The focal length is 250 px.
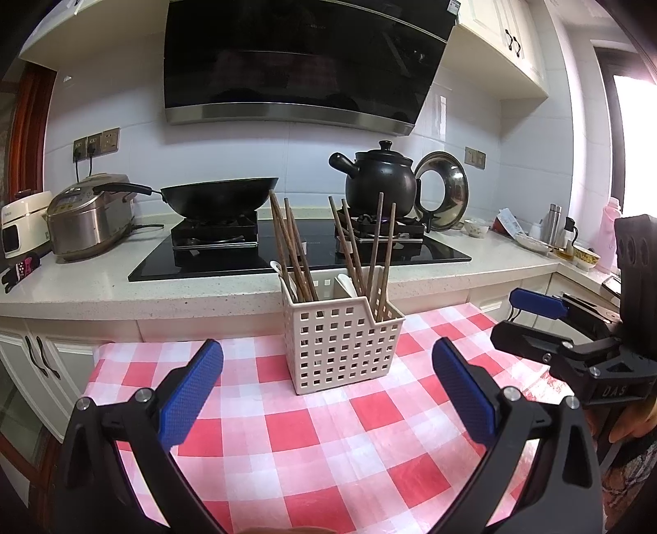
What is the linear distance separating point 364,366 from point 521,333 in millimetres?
241

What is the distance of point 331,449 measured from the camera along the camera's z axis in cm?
23.5

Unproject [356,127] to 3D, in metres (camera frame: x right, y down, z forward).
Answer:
(0.113, -0.562, 0.881)

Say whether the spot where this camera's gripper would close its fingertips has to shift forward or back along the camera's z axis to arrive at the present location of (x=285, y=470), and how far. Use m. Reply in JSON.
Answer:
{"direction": "forward", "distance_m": 0.075}

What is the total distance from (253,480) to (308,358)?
0.161 m

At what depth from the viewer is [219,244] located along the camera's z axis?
1.792 feet

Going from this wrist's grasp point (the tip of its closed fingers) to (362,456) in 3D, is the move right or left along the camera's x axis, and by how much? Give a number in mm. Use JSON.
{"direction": "right", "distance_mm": 40}

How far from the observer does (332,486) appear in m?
0.190

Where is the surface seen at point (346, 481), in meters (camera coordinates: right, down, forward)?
(0.020, 0.220, 0.196)

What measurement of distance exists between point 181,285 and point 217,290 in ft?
0.235

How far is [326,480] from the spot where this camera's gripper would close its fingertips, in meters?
0.195

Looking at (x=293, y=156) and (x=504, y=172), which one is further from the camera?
(x=504, y=172)

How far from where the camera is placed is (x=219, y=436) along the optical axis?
233mm

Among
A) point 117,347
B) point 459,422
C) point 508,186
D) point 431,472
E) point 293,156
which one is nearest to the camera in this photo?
point 431,472

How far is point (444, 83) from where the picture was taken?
89.5cm

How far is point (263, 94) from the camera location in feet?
2.111

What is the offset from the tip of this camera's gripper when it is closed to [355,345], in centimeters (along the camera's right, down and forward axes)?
(3.5, 5.9, 17.7)

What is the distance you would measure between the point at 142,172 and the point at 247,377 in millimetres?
861

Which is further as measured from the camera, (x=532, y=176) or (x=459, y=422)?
(x=532, y=176)

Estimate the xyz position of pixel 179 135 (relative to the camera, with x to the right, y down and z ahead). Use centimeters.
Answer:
(-53.5, -48.8, 70.8)

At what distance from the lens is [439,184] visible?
101.4cm

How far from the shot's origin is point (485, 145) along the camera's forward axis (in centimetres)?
108.8

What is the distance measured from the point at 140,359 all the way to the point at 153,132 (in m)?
0.810

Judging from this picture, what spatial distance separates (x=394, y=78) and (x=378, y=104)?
0.121 meters

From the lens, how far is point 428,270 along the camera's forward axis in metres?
0.517

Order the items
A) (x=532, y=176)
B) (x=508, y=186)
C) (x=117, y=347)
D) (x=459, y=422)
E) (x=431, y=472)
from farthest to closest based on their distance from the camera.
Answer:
(x=508, y=186) > (x=532, y=176) > (x=117, y=347) > (x=459, y=422) > (x=431, y=472)

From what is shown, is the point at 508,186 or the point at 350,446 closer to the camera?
the point at 350,446
